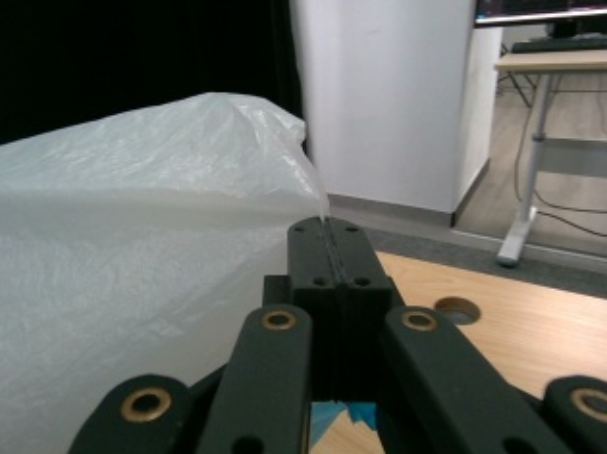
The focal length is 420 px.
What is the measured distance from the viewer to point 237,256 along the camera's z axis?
0.485 ft

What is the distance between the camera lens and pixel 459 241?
1798 mm

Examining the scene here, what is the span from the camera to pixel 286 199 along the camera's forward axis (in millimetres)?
147

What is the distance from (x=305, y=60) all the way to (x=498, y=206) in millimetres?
1130

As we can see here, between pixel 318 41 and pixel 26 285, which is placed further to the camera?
pixel 318 41

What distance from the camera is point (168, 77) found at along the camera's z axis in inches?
58.77

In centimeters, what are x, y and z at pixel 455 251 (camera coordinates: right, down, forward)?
(61.7, 9.8, 173.1)

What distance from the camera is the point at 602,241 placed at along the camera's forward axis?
5.591 ft

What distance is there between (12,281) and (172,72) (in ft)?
4.946

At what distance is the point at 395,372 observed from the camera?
66 mm

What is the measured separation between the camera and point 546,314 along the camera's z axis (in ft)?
1.487

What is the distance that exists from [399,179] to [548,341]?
155.8 cm

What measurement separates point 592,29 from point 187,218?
1850 mm

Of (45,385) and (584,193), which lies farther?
(584,193)

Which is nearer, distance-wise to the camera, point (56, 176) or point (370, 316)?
point (370, 316)

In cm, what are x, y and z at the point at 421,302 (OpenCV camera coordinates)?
(13.4, 8.7, 48.4)

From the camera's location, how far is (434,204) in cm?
191.1
